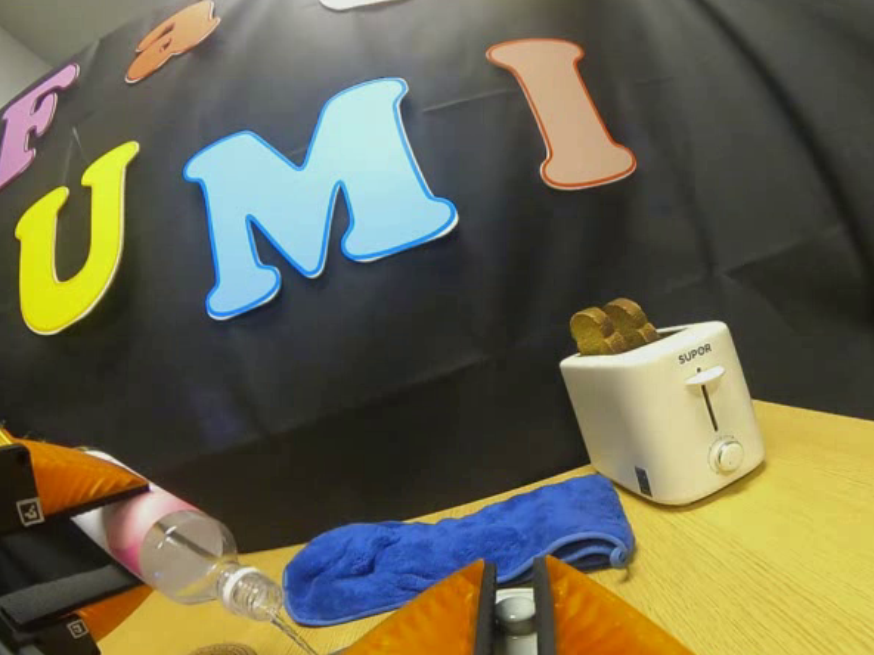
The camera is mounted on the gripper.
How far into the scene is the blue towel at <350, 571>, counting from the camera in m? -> 0.374 m
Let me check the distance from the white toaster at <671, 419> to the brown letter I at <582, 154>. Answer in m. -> 0.499 m
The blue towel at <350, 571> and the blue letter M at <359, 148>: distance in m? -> 0.611 m
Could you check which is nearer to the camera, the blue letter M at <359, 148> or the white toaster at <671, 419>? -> the white toaster
